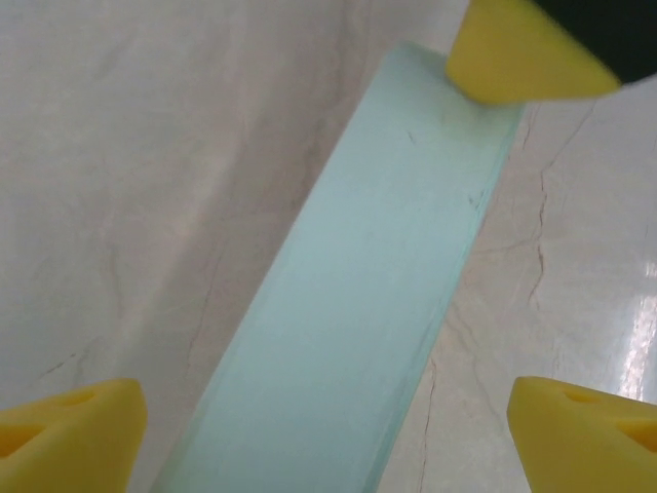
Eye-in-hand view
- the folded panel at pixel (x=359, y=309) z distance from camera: 97 mm
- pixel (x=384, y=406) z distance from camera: 91 mm
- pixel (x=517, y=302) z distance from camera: 191 mm
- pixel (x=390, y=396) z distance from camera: 91 mm
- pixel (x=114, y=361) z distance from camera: 209 mm
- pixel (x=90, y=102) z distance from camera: 255 mm
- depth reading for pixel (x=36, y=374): 212 mm
